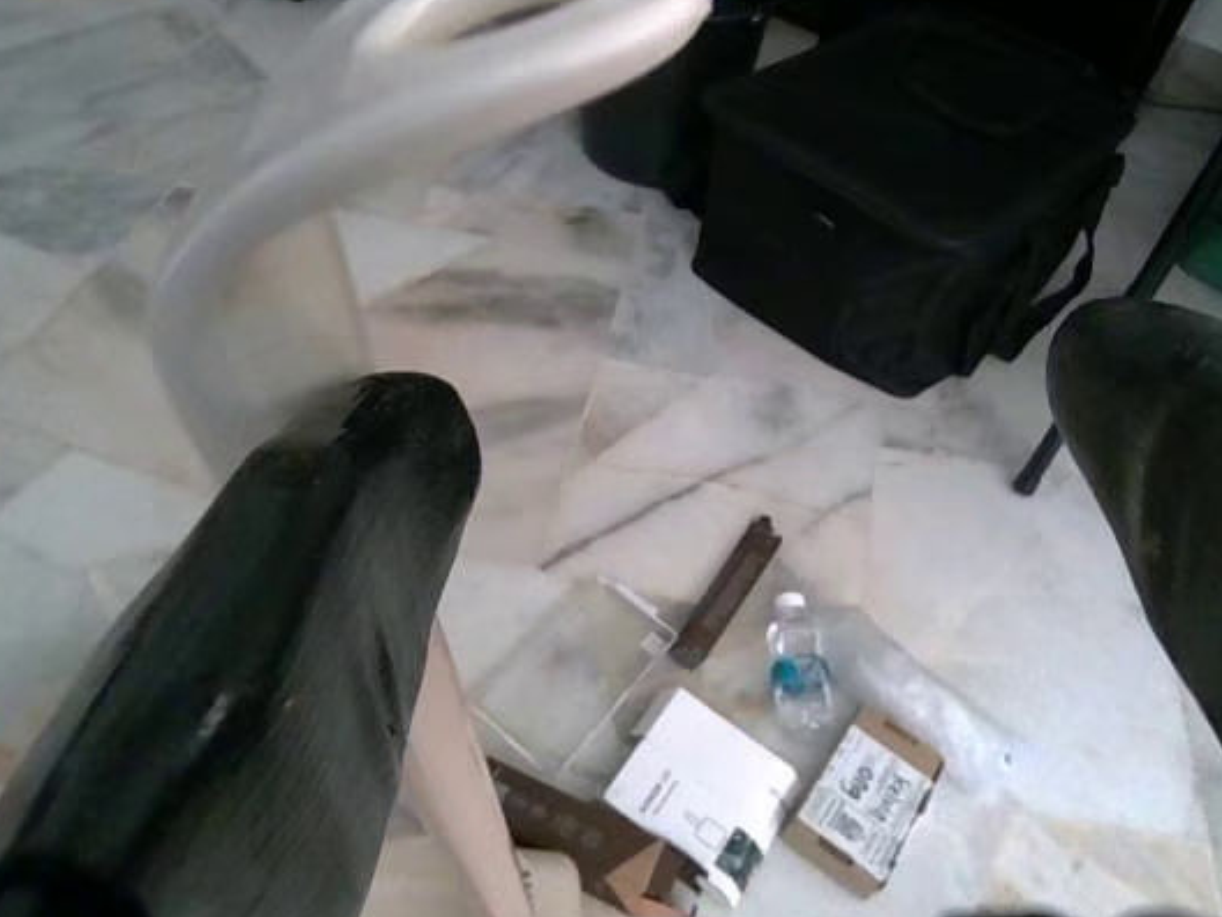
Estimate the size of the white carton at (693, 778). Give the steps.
Real size ≈ 12.6 cm
Opposite edges: (640, 743), (775, 832)
Size in pixels = sqrt((775 - 640)^2 + (832 - 743)^2) = 162 px
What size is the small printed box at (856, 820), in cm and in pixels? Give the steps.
Real size ≈ 12.7 cm
Opposite edges: (824, 871), (911, 737)
Size in pixels = sqrt((911 - 824)^2 + (871 - 737)^2) = 160 px
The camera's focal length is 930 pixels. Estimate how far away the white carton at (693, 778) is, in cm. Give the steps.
Depth = focal length * real size / size in pixels = 930 * 12.6 / 162 = 72.3 cm
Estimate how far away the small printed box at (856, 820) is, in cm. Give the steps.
Depth = focal length * real size / size in pixels = 930 * 12.7 / 160 = 73.8 cm
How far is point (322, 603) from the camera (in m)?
0.064
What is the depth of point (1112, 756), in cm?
81.3
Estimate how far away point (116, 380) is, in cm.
96.8
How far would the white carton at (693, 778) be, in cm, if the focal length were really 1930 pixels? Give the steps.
Depth = focal length * real size / size in pixels = 1930 * 12.6 / 162 = 150.1 cm
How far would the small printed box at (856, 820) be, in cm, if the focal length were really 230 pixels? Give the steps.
Depth = focal length * real size / size in pixels = 230 * 12.7 / 160 = 18.3 cm
